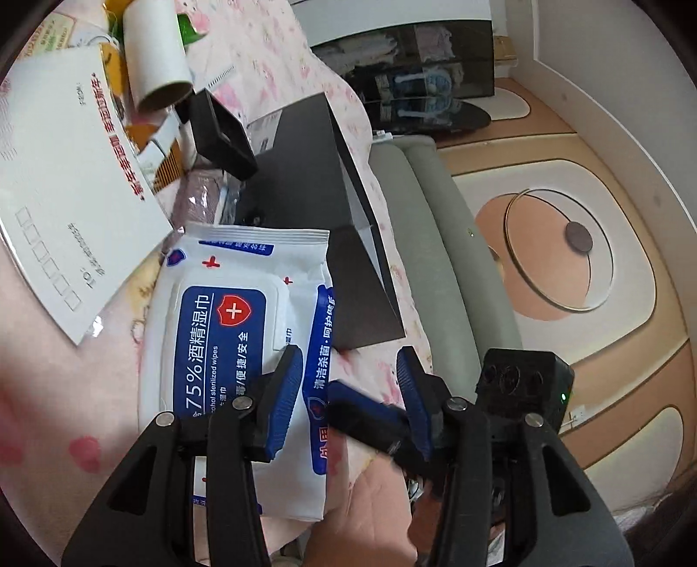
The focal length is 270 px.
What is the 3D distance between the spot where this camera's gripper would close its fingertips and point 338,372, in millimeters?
260

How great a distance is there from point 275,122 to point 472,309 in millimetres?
1013

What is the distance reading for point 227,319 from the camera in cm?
12.9

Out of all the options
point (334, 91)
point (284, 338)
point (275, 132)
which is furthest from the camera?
point (334, 91)

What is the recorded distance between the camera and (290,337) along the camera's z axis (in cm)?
13.3

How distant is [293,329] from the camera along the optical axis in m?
0.136

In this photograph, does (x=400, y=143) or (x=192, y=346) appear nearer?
(x=192, y=346)

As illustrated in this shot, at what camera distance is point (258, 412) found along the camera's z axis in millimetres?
79

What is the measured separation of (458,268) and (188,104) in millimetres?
1135

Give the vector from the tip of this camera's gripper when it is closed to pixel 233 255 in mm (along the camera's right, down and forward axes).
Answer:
(-66, -52, 17)

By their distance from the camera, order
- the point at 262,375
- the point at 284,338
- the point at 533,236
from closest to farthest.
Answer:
1. the point at 262,375
2. the point at 284,338
3. the point at 533,236

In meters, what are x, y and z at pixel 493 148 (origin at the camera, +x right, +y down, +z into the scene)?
(1.016, -0.930, 1.466)

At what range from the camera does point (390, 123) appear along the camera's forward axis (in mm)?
1996

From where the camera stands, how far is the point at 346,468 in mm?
264

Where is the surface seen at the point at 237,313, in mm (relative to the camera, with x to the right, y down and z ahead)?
(-57, 15, 132)

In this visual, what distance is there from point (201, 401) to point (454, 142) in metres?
1.975

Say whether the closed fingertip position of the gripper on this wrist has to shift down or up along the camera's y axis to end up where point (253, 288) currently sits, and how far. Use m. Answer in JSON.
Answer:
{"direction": "up", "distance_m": 0.032}

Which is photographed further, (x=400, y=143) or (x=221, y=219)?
(x=400, y=143)

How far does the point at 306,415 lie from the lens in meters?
0.117

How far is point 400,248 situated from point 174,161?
103.3 cm

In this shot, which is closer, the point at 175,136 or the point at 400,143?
the point at 175,136

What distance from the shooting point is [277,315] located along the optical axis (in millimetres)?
136

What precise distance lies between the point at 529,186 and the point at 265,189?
170.0 cm

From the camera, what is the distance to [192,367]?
4.53 inches

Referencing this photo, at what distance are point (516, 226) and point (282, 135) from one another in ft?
4.617

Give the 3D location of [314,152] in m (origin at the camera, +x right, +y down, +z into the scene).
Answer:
(-0.027, -0.115, 0.213)

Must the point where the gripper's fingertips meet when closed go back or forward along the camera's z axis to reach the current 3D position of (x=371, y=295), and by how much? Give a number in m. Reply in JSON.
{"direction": "forward", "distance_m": 0.131}
